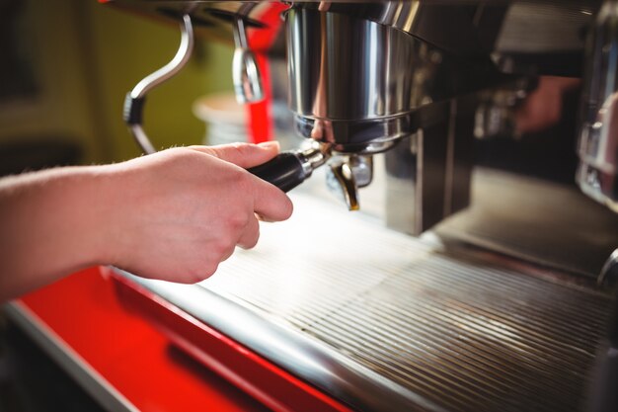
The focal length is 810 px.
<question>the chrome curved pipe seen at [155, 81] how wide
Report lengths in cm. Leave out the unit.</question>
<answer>1.4</answer>
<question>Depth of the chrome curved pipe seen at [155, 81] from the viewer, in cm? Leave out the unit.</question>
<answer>73.5</answer>
